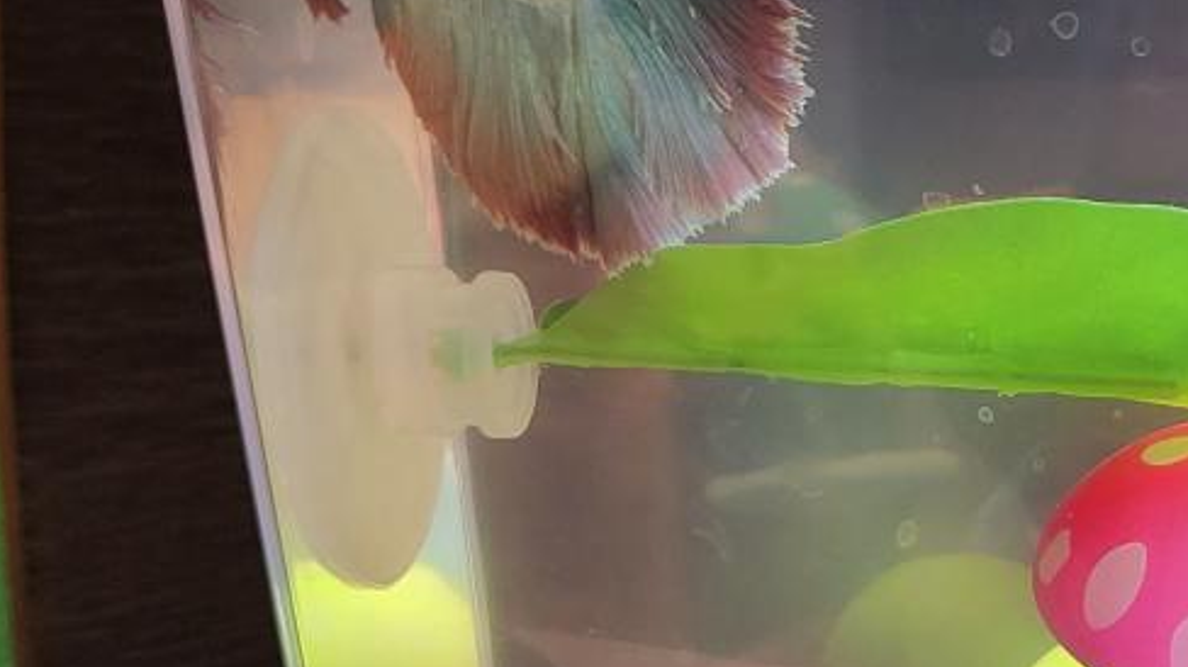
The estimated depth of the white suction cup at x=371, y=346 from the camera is 32.8cm.
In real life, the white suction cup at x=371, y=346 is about 4.4cm long.
